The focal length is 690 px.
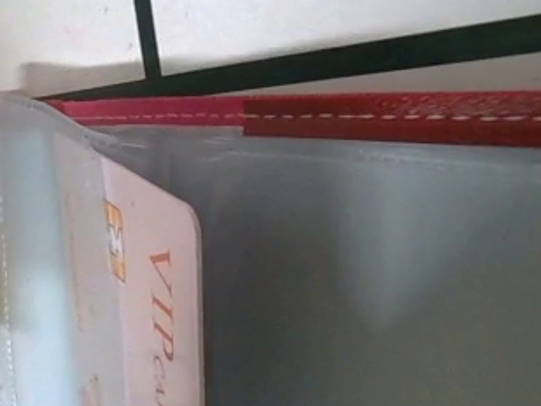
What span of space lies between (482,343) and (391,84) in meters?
0.034

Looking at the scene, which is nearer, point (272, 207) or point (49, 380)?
point (272, 207)

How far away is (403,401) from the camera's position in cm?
9.1

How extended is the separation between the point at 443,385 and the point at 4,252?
9.3 cm

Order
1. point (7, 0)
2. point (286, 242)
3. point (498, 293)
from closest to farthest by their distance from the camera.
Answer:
point (498, 293)
point (286, 242)
point (7, 0)

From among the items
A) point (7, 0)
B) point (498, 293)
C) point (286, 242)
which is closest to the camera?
point (498, 293)

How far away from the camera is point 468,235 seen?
0.082m

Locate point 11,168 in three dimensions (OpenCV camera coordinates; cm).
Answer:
(-4.9, -0.7, 12.7)

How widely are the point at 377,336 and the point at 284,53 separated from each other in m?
0.041

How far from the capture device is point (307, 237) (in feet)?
0.322

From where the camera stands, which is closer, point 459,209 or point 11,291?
point 459,209

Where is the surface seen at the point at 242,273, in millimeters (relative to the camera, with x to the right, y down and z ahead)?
(-4, 11, 107)

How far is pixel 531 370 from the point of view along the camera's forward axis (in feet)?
0.259

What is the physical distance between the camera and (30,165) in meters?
0.123

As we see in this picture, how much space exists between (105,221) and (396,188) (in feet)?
0.157

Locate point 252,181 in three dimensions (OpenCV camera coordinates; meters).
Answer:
(-0.003, -0.003, 0.102)

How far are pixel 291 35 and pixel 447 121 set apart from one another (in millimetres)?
27

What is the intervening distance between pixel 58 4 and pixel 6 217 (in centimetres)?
4.2

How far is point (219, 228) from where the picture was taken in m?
0.107

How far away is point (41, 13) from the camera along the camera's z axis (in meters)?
0.129

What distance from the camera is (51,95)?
133mm

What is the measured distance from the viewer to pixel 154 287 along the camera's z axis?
0.103 m
